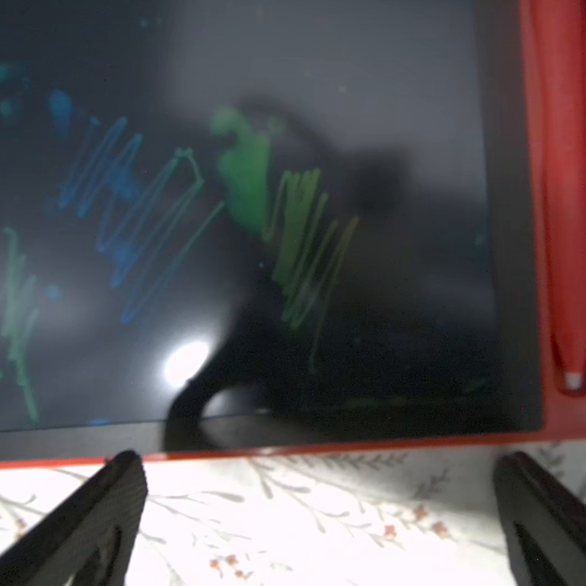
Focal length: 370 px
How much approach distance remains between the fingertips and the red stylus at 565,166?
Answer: 18 mm
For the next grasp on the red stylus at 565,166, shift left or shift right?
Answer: Right
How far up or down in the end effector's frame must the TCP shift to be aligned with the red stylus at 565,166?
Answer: Up by 69 mm
